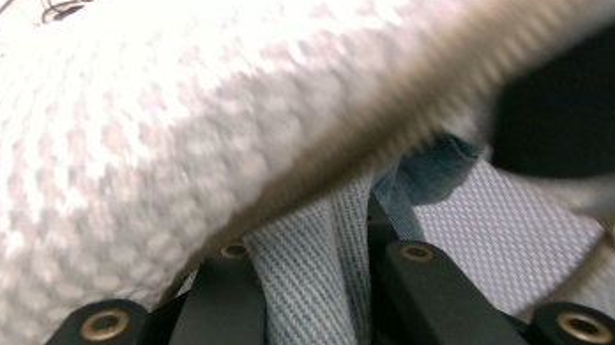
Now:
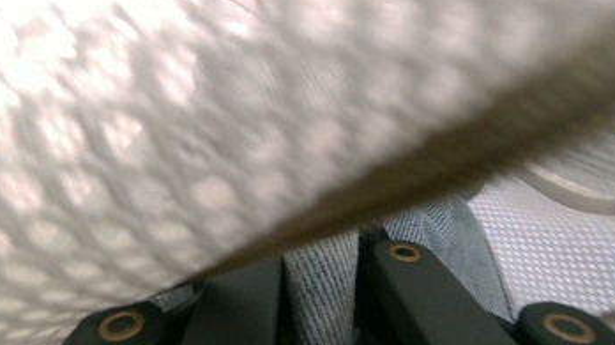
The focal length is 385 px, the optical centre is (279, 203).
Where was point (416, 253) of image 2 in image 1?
on the gripper
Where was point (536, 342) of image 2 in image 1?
on the gripper
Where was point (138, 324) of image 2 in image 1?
on the gripper
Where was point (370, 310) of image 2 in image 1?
on the gripper
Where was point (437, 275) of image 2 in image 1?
on the gripper
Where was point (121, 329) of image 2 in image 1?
on the gripper
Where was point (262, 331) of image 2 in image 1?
on the gripper
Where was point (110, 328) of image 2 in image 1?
on the gripper
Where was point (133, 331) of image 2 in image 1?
on the gripper
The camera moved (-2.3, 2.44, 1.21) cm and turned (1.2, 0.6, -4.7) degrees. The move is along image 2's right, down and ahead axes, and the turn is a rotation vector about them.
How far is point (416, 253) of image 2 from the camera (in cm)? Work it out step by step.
In image 1: it moves with the camera, so can't triangulate
Estimated depth ≈ 7.9 cm
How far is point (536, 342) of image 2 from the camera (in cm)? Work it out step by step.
In image 1: it moves with the camera, so can't triangulate
Estimated depth ≈ 5.7 cm
